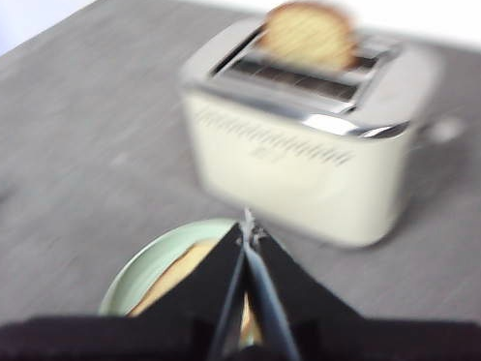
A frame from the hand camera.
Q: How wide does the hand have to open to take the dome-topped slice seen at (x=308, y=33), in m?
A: 0.067 m
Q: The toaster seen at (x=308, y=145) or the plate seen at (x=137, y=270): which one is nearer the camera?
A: the toaster
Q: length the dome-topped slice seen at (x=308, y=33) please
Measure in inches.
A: 4.1 in
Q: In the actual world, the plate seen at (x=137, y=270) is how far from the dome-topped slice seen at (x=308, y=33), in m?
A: 0.312 m
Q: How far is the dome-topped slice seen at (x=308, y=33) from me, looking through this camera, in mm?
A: 452 mm
